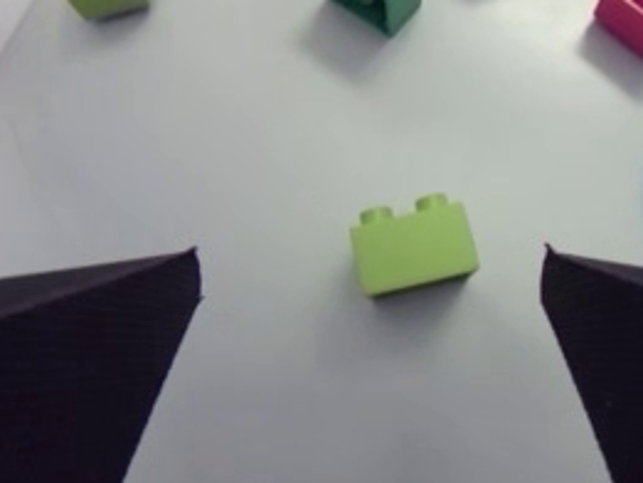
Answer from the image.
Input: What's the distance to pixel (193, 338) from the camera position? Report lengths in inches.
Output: 7.3 in.
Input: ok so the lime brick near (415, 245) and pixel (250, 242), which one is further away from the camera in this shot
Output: Pixel (250, 242).
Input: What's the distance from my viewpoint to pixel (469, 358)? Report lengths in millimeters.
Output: 169 mm.
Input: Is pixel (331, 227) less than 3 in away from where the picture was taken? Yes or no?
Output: No.
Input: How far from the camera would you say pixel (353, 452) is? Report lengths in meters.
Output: 0.170 m.
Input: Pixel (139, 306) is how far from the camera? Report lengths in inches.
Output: 3.5 in.
